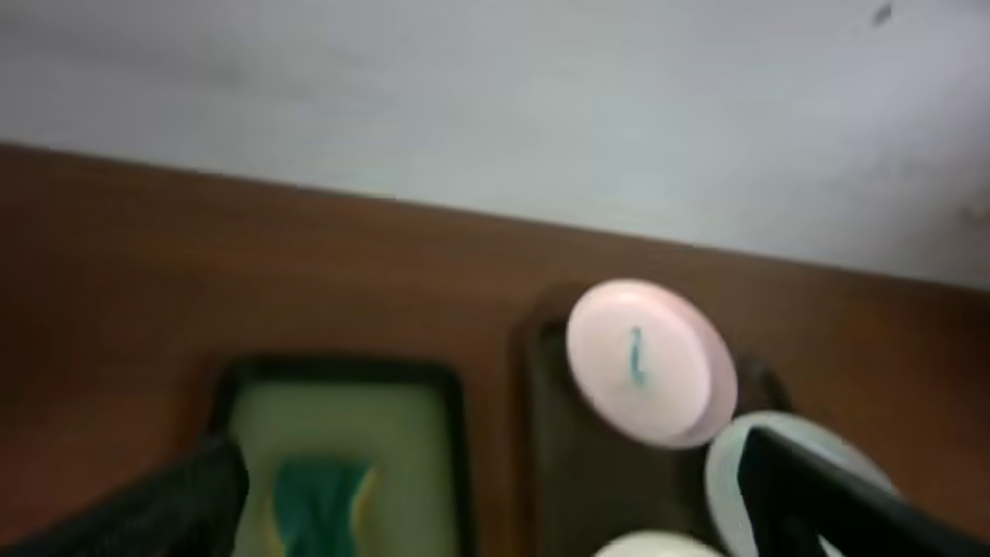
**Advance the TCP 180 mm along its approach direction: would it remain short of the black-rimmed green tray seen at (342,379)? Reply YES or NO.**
YES

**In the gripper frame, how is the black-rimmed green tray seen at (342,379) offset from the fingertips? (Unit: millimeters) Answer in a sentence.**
Shift 133 mm left, 197 mm down and 282 mm forward.

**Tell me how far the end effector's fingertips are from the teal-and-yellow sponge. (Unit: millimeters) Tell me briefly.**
About 302 mm.

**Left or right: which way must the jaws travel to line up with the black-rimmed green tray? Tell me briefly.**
Left, no doubt.

